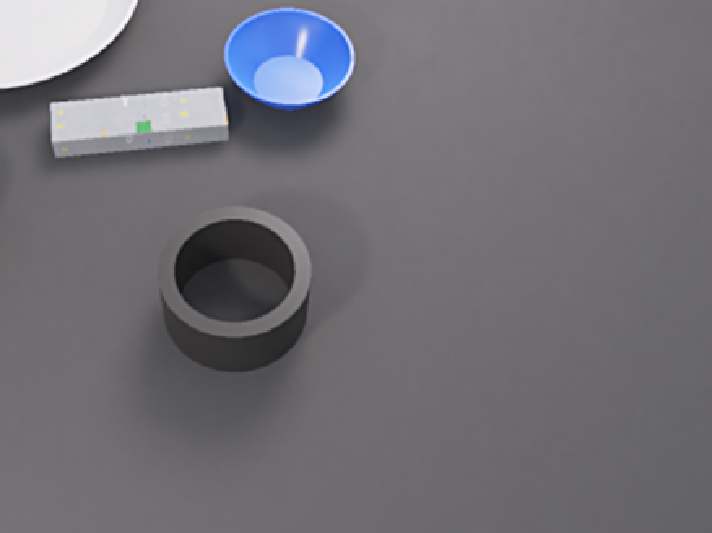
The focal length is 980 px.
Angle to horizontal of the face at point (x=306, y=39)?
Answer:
~52 deg
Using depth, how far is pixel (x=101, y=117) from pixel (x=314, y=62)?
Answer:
~173 mm
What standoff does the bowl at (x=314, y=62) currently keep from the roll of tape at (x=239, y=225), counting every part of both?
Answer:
~107 mm
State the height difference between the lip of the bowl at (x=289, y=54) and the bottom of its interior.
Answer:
~29 mm
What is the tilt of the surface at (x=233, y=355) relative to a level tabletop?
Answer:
~90 deg
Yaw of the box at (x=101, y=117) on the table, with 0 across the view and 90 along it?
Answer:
~11 deg
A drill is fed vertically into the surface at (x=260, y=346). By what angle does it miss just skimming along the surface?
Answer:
~0 deg
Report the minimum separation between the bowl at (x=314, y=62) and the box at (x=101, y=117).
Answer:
~12 mm
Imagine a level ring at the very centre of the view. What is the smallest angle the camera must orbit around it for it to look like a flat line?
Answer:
~58 deg
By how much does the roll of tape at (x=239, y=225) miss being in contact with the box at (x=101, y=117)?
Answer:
~93 mm
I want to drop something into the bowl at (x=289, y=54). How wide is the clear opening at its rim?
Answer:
~93 mm
